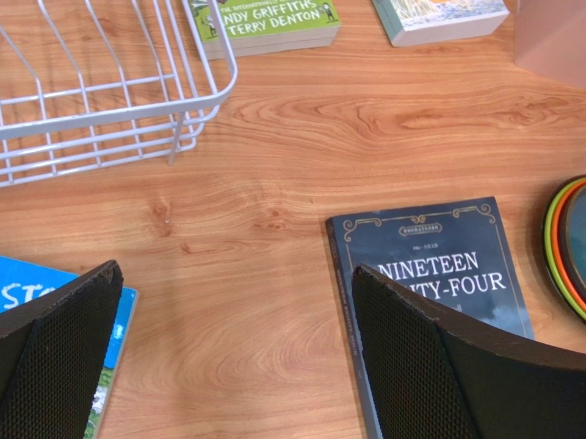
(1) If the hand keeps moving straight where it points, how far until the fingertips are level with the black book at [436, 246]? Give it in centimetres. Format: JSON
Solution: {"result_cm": 11.1}
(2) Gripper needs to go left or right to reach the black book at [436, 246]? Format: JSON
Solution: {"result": "right"}
